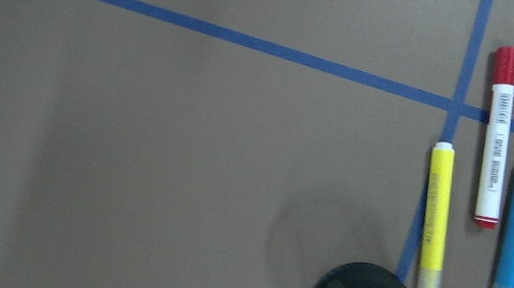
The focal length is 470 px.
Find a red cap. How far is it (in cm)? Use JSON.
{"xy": [507, 54], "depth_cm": 37.2}
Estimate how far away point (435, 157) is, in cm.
37.2
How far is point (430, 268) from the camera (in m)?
0.364
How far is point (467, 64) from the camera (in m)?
0.384
